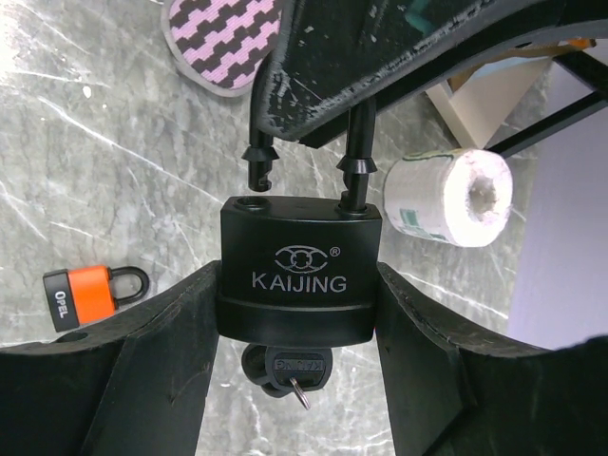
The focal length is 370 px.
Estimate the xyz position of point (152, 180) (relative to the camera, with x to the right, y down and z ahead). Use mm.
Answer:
(-136, -39, 319)

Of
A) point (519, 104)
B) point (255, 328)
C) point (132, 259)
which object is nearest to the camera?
point (255, 328)

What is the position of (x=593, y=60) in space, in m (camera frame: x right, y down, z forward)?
(0.337, -0.198, 0.442)

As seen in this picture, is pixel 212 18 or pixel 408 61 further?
pixel 212 18

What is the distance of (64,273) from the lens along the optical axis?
0.282 m

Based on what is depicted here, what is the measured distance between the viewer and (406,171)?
0.402 metres

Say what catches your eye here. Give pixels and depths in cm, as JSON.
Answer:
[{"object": "black-headed key", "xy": [296, 366], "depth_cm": 14.0}, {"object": "black KAIJING padlock", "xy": [296, 237], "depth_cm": 11.7}, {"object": "shackle", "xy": [356, 161], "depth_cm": 11.6}]

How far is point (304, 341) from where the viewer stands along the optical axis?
0.126 meters

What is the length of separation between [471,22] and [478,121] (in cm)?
39.5

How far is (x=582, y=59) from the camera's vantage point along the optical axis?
455 mm

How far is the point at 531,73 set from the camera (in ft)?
1.546

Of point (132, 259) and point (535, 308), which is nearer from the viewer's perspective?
point (132, 259)

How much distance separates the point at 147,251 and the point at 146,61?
159 mm

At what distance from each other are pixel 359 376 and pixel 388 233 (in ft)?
0.576

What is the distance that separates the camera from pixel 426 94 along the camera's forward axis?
17.33 inches

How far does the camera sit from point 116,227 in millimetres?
310

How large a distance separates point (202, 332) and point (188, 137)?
9.78 inches

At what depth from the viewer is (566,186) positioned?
522 mm
